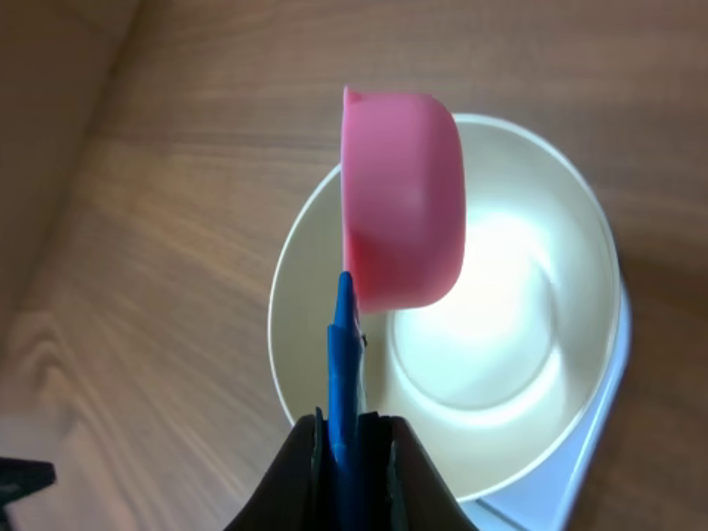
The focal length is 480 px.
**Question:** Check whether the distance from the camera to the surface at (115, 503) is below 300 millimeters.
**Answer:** no

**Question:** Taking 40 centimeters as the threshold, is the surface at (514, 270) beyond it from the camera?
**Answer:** no

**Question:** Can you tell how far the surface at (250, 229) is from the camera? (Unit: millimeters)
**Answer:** roughly 454 millimeters

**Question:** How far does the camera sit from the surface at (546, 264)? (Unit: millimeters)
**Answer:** roughly 237 millimeters

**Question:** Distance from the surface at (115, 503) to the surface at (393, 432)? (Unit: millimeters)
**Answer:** roughly 514 millimeters

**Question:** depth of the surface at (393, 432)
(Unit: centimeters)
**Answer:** roughly 8.2 centimeters

